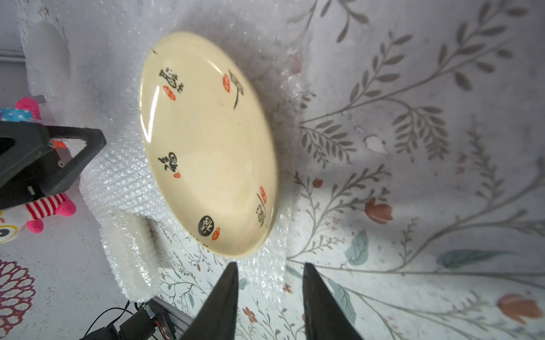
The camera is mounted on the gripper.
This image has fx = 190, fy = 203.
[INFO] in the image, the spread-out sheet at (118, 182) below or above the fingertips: above
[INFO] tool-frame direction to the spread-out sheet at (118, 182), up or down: down
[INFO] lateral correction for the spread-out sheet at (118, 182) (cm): 21.0 left
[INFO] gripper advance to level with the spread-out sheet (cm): 16.0
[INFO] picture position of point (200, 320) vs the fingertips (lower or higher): lower
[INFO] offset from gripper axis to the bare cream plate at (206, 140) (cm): 4.9 left, 4.1 up
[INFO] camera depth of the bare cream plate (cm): 14.2
